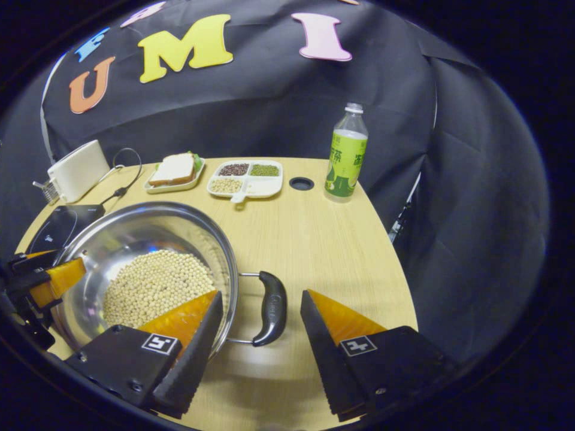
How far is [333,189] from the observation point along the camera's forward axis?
372 millimetres

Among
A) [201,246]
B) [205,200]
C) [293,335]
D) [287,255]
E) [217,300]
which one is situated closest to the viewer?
[217,300]

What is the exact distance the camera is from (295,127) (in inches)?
23.11

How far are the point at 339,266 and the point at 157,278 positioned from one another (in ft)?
0.859

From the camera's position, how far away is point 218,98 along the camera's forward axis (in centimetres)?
49.0

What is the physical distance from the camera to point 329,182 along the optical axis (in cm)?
37.5

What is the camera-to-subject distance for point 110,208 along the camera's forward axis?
0.333 m

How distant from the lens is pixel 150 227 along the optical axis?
0.770ft

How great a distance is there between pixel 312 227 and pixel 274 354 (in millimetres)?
230

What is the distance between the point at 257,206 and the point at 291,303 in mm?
215

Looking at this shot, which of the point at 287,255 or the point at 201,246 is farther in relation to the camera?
the point at 287,255

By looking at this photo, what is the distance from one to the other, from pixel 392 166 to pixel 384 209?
0.241 metres

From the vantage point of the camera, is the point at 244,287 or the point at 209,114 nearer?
the point at 244,287

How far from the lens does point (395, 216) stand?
0.864 meters

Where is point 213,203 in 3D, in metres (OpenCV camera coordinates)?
(-0.148, -0.028, 0.368)

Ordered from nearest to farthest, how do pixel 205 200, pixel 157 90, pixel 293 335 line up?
pixel 293 335 → pixel 205 200 → pixel 157 90

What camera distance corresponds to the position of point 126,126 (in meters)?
0.468

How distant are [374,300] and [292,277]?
0.123 m

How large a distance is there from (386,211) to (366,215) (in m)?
0.574

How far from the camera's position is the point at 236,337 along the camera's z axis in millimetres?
175

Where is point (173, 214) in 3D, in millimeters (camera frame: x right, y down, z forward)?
(-153, -2, 228)

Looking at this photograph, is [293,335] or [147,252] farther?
[147,252]

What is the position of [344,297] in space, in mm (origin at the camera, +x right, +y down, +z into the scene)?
(79, 121, 227)
